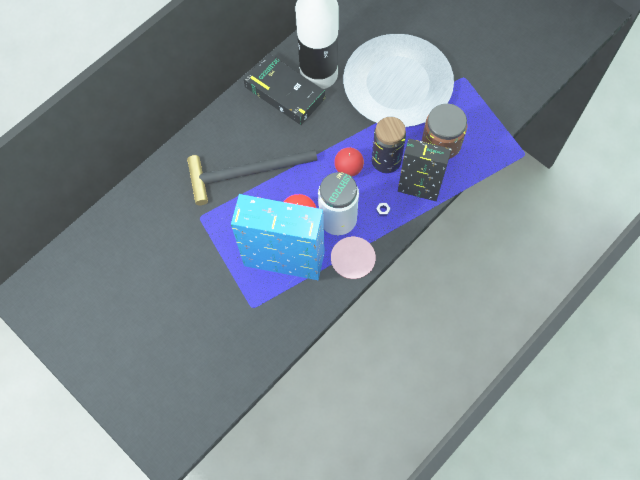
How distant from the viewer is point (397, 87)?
174.7 centimetres

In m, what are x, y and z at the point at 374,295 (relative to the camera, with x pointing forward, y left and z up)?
(2.389, -0.171, -0.175)

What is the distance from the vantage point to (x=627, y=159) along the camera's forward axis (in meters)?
2.555

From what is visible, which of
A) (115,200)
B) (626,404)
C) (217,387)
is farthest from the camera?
(626,404)

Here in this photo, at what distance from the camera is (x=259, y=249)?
1478mm

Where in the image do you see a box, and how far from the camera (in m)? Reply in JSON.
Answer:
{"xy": [423, 169], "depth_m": 1.527}

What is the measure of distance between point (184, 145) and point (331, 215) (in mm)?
410

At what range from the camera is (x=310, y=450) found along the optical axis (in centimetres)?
221.3

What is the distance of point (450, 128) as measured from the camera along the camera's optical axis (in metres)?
1.592

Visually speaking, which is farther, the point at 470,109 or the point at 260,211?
the point at 470,109

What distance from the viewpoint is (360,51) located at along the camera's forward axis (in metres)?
1.772

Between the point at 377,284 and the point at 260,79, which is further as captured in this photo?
the point at 377,284

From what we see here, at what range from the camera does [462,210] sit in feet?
8.183

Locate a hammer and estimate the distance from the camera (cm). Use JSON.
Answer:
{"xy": [240, 171], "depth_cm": 164.9}

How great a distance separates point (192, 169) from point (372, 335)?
93.1 centimetres

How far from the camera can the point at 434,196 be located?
63.76 inches

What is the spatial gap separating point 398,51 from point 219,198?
54.9 centimetres

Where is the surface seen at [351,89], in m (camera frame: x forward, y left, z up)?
(1.734, -0.072, 0.344)

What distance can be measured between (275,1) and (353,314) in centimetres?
96.8
